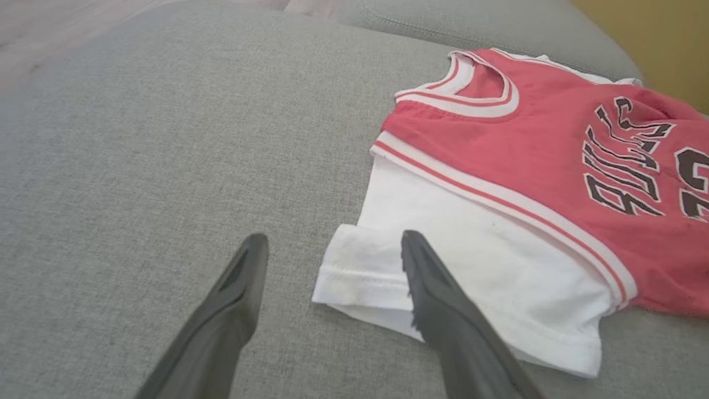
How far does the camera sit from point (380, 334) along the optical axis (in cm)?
15.1

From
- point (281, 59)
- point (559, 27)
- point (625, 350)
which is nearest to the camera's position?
point (625, 350)

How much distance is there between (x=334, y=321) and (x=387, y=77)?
221 mm

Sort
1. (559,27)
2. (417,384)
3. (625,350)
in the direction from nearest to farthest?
(417,384), (625,350), (559,27)

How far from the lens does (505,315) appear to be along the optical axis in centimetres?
15.9

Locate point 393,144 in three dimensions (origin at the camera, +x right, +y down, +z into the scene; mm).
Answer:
(25, -35, 223)

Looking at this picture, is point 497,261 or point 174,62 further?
point 174,62

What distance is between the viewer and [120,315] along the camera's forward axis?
0.437 feet

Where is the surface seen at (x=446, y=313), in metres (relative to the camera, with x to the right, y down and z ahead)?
(0.021, 0.026, 0.077)

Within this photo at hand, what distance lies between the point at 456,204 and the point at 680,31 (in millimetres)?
748

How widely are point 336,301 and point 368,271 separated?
20mm

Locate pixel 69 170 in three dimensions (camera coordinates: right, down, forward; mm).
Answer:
(-155, -16, 174)

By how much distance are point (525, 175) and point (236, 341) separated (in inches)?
8.15

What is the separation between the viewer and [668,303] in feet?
0.60

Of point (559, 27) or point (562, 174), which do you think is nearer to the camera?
point (562, 174)

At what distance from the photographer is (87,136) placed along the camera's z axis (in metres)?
0.19

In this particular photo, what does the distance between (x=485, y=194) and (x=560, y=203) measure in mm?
49

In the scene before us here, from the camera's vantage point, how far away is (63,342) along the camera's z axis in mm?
123

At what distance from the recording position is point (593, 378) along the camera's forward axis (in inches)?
6.16

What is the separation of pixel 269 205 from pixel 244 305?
0.11 metres

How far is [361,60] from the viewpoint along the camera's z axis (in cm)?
31.8

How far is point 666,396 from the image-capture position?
0.16 metres

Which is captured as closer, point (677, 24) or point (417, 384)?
point (417, 384)
